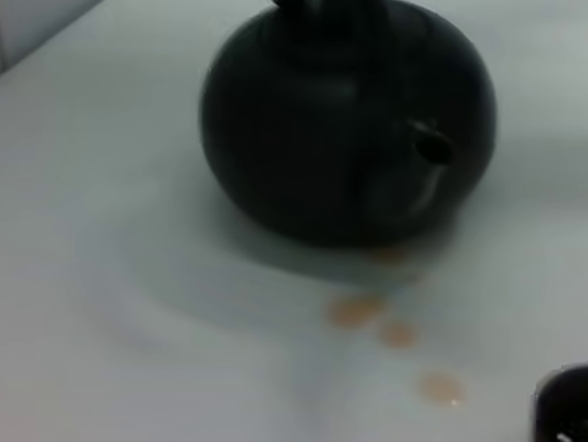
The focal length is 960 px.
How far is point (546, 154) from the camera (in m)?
0.482
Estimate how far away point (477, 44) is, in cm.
59.4
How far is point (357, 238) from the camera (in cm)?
40.4
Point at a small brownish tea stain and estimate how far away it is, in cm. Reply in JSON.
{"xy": [351, 313], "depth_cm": 39.0}
